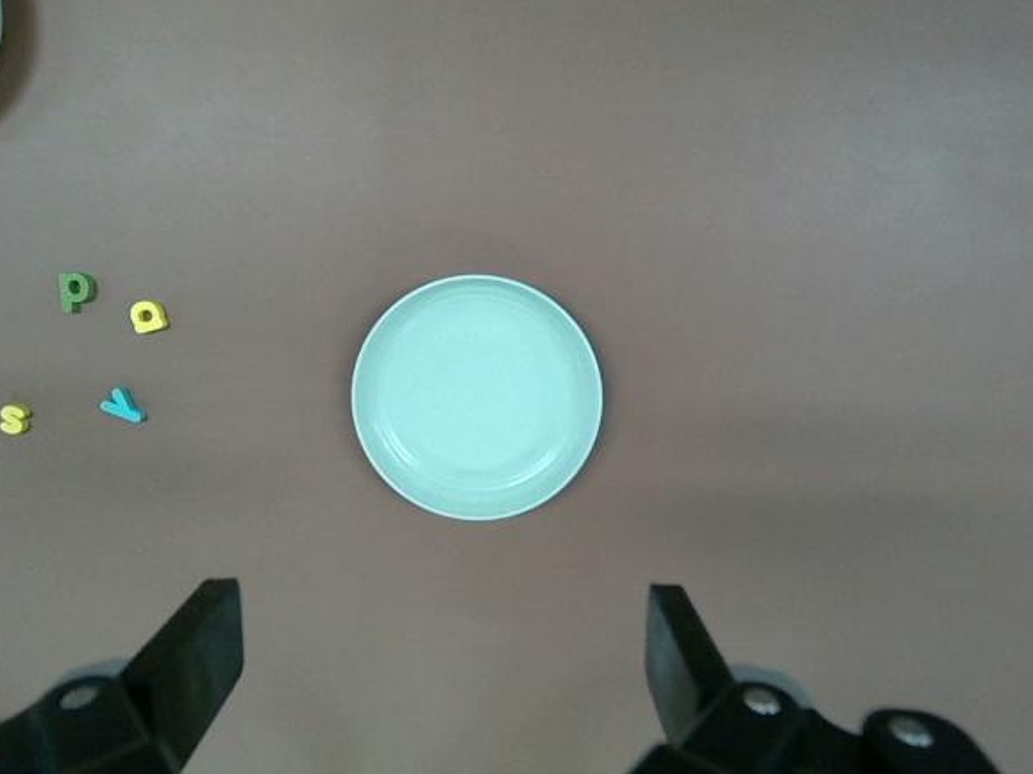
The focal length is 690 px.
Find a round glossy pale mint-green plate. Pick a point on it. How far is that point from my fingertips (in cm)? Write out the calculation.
Where the fingertips would meet: pixel (450, 599), depth ≈ 16.4 cm
Round glossy pale mint-green plate: pixel (478, 385), depth ≈ 56.5 cm
Forward = object depth - fingertip depth = 56.5 - 16.4 = 40.1 cm
Right of the fingertips ≈ -0.4 cm
Down from the fingertips ≈ -2.9 cm
Straight-line distance = sqrt(forward^2 + right^2 + down^2) = sqrt(40.1^2 + (-0.4)^2 + (-2.9)^2) = 40.2 cm
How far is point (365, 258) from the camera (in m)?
0.556
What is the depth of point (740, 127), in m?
0.532
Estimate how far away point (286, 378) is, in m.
0.574
